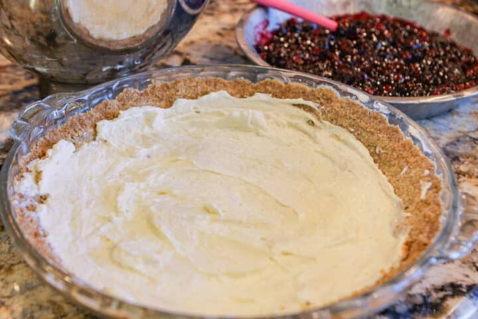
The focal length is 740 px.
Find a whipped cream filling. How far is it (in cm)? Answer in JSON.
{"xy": [218, 208], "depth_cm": 38.8}
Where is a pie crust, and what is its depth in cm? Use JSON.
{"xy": [330, 111], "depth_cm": 46.2}
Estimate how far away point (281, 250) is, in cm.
36.5
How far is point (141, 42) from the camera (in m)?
0.479
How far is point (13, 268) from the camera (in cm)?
38.8
